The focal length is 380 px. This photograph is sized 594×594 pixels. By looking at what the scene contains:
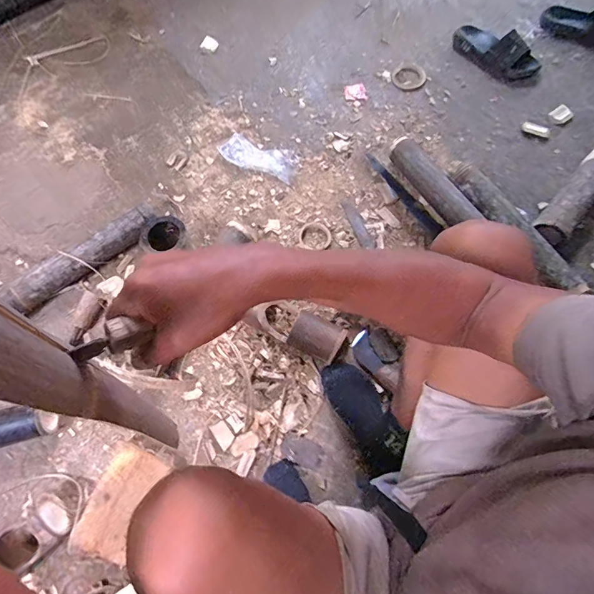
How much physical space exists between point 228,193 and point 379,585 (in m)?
0.81

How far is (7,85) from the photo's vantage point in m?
1.05

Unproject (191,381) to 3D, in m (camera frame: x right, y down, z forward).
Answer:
(-0.216, 0.172, 0.769)

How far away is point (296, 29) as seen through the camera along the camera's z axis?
1128mm

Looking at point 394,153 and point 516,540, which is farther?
point 394,153

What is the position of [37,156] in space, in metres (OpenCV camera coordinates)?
(-0.698, -0.379, 0.964)

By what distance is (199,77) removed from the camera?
3.436 ft

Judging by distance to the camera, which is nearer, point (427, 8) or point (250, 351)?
point (250, 351)

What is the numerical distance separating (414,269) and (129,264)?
72.9 cm

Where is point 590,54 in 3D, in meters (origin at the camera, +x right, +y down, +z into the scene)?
(0.834, -0.692, 1.083)

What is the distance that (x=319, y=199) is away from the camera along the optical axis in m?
0.93

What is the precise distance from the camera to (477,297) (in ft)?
1.06

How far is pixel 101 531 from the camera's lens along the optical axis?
64.1 centimetres

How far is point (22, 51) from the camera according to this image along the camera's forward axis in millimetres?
1088

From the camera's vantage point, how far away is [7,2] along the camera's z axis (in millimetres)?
1103

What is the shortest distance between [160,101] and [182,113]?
80mm

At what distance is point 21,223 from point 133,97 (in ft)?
1.52

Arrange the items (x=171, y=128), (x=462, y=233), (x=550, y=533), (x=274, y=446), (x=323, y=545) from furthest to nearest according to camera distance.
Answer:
1. (x=171, y=128)
2. (x=274, y=446)
3. (x=462, y=233)
4. (x=323, y=545)
5. (x=550, y=533)

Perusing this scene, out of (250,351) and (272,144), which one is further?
(272,144)

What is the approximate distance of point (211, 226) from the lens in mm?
895

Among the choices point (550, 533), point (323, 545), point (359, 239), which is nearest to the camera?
point (550, 533)

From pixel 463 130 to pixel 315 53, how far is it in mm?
482

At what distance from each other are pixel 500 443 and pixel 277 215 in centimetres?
65.3
